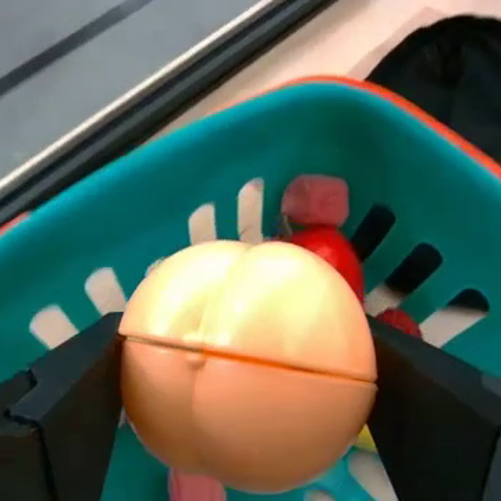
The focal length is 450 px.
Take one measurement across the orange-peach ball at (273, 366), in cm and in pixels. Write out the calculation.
Real size ~ 4.7 cm
Edges: (123, 366), (375, 366)
Size in pixels = 375 - 123 = 252 px
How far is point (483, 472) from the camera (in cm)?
6.2
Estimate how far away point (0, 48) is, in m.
1.595
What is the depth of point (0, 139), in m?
1.413
